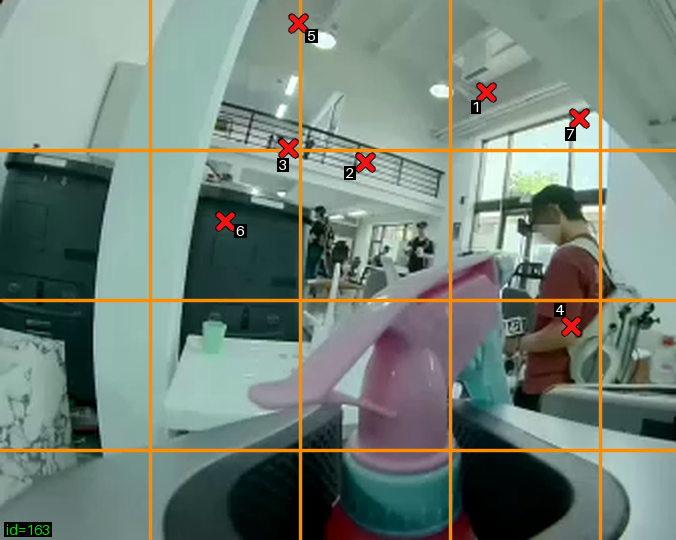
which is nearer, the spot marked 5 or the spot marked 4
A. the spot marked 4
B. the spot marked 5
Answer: A.
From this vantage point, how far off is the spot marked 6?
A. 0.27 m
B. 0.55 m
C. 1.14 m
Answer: C.
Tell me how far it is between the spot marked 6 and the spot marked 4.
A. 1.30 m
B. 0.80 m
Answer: A.
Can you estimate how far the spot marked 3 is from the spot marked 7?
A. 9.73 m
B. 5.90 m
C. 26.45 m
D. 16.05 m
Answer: B.
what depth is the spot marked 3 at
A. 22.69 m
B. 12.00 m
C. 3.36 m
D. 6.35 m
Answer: D.
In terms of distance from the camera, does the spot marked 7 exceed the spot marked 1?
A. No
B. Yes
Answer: A.
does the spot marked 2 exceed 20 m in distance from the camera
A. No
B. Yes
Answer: A.
